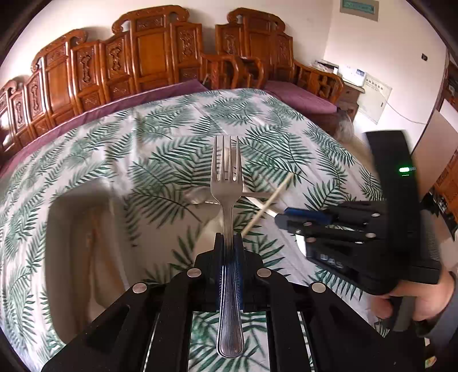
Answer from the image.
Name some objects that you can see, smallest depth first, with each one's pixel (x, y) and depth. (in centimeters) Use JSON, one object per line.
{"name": "wooden chopstick", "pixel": [113, 271], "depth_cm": 16.8}
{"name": "wooden chopstick", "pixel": [246, 229], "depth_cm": 22.7}
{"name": "purple seat cushion", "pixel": [303, 101], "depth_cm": 85.4}
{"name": "purple seat cushion", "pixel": [193, 86], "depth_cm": 91.4}
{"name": "wooden cabinet", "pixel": [347, 102], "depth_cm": 113.5}

